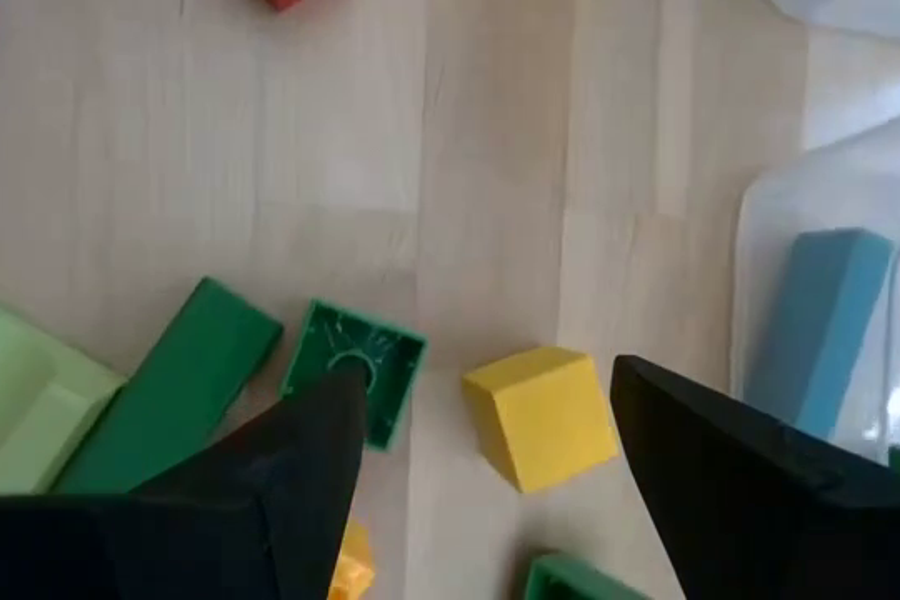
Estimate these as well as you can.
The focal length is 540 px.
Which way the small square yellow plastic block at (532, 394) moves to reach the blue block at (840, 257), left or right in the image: right.
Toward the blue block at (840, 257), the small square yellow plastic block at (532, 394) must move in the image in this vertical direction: up.
